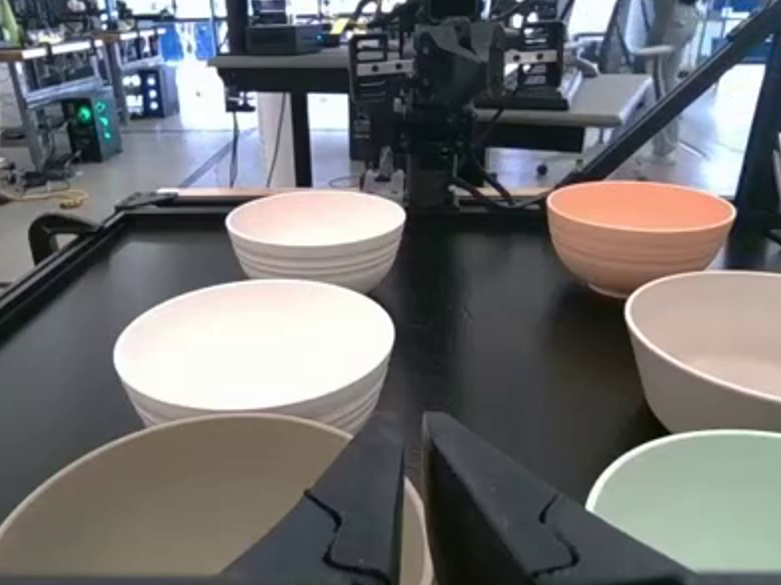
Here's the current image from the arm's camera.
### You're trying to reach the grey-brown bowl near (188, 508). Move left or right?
Left, that's it.

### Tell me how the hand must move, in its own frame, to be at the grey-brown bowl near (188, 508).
Move 8.3 cm left, 11.5 cm down and 14.5 cm forward.

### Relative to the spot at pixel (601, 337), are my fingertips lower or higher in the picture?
The fingertips are lower in the picture.

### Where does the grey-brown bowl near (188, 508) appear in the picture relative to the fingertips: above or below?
In the picture, the grey-brown bowl near (188, 508) is below the fingertips.

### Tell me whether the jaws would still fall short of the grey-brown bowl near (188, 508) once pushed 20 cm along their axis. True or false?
False

